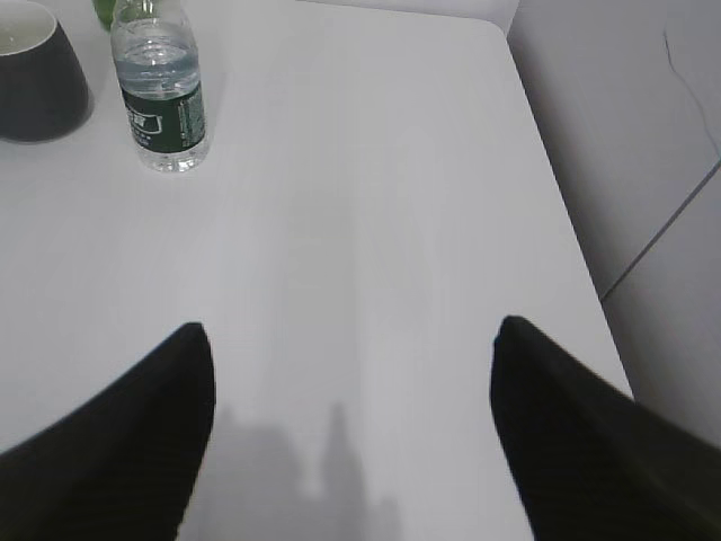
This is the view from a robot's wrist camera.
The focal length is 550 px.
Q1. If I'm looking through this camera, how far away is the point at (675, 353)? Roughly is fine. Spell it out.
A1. four hundred eight millimetres

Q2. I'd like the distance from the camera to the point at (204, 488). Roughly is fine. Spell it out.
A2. three hundred fourteen millimetres

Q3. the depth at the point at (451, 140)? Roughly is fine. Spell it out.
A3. five hundred nineteen millimetres

